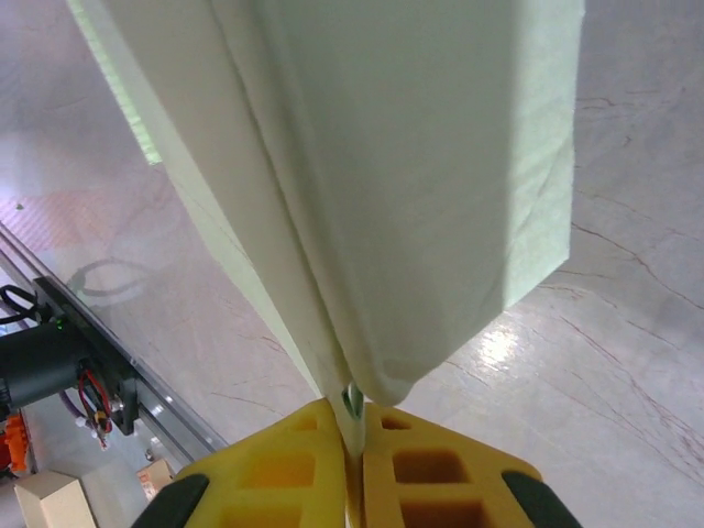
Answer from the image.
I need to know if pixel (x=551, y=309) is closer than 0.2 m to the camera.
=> yes
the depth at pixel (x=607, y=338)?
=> about 0.111 m
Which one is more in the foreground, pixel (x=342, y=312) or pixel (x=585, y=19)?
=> pixel (x=342, y=312)
